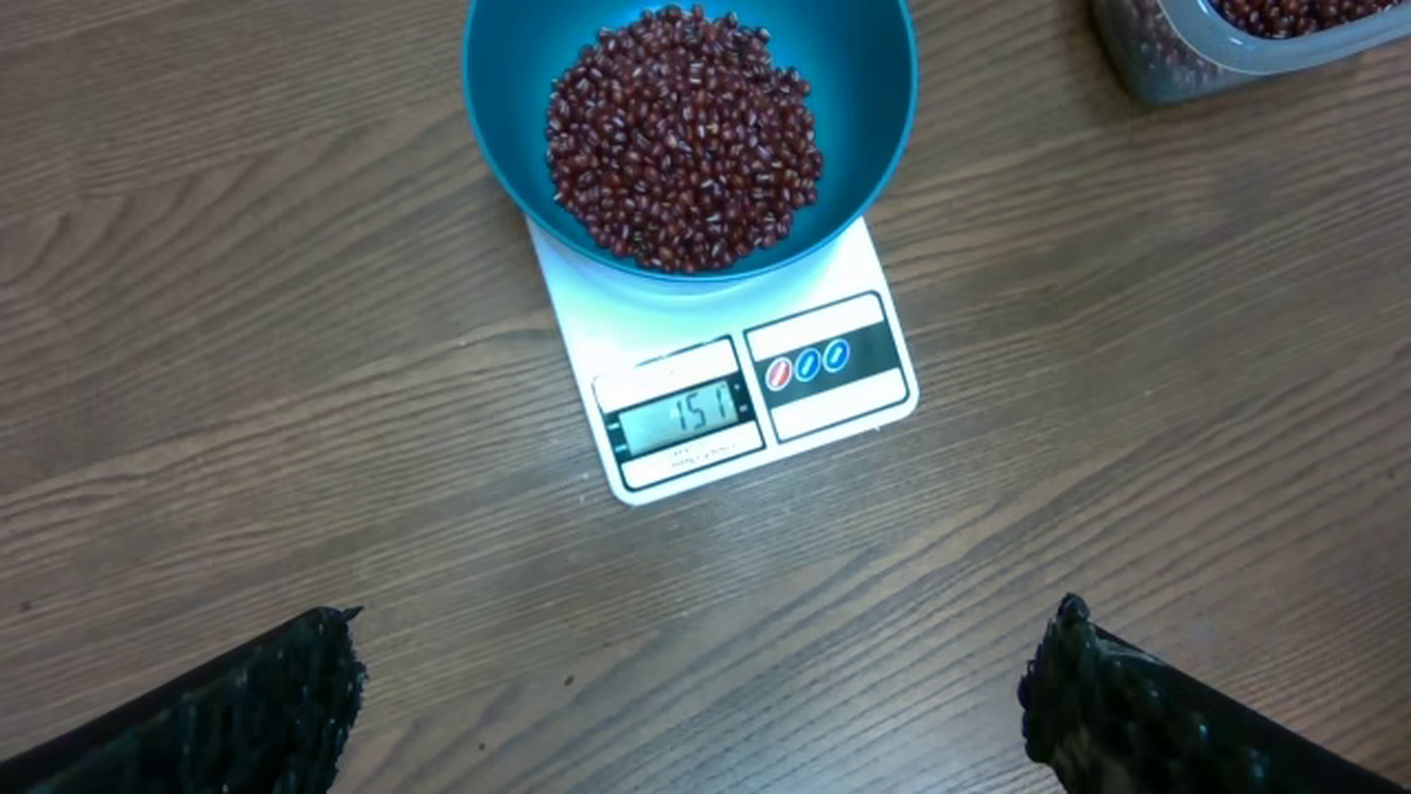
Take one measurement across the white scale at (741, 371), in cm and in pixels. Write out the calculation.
Actual size ≈ 15.2 cm
Edge pixels: (574, 367), (882, 272)
Size in pixels = √((882 − 574)² + (367 − 272)²) = 322 px
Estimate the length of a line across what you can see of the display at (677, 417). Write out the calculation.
Actual size ≈ 5.3 cm
Edge pixels: (624, 435), (733, 400)
Size in pixels = √((733 − 624)² + (435 − 400)²) = 114 px
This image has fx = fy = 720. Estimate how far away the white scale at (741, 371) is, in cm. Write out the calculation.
Depth = focal length × actual size / size in pixels = 720 × 15.2 / 322 = 34.0 cm
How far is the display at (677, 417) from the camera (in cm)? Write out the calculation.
Depth = focal length × actual size / size in pixels = 720 × 5.3 / 114 = 33.5 cm
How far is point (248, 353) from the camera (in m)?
0.342
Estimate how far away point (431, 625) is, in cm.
33.3
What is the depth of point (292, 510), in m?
0.335
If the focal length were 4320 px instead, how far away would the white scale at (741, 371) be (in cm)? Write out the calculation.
Depth = focal length × actual size / size in pixels = 4320 × 15.2 / 322 = 203.9 cm
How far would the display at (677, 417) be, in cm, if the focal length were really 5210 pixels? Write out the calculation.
Depth = focal length × actual size / size in pixels = 5210 × 5.3 / 114 = 242.2 cm
